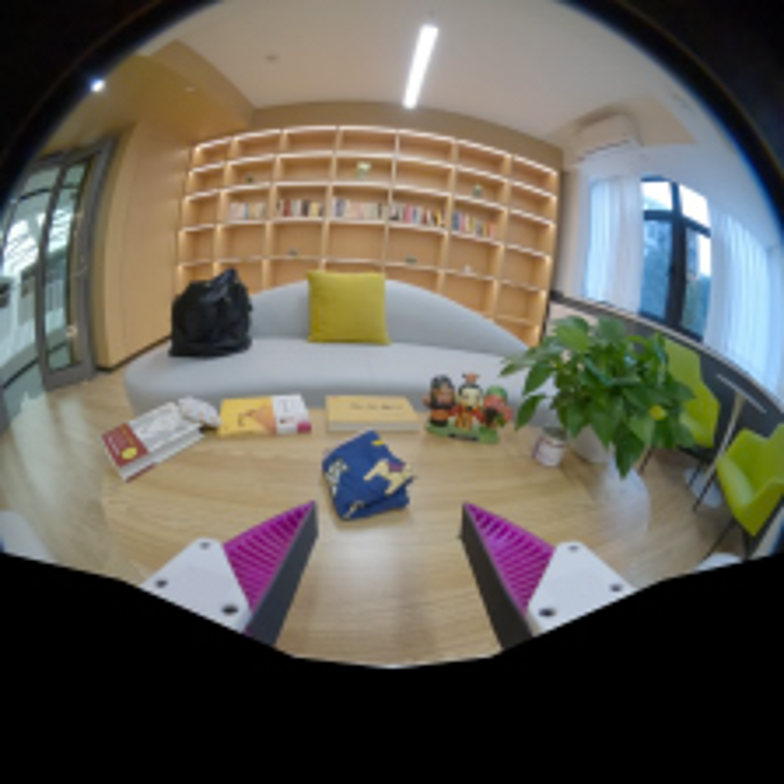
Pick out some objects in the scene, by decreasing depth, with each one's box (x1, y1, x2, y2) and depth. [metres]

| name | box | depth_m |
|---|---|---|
| wooden bookshelf | [175, 126, 560, 343] | 2.720 |
| grey sofa | [126, 280, 525, 413] | 1.651 |
| yellow pillow | [308, 270, 388, 343] | 1.457 |
| black leather bag | [168, 270, 252, 357] | 1.019 |
| yellow and white book | [326, 396, 424, 430] | 0.687 |
| colorful cartoon figurine | [424, 374, 455, 427] | 0.665 |
| colorful cartoon figurine | [455, 374, 483, 430] | 0.662 |
| colorful cartoon figurine | [483, 385, 514, 430] | 0.660 |
| white jar | [532, 427, 567, 466] | 0.581 |
| green potted plant | [500, 315, 693, 476] | 0.491 |
| red and white book | [102, 402, 203, 480] | 0.471 |
| folded blue cloth | [322, 430, 413, 518] | 0.457 |

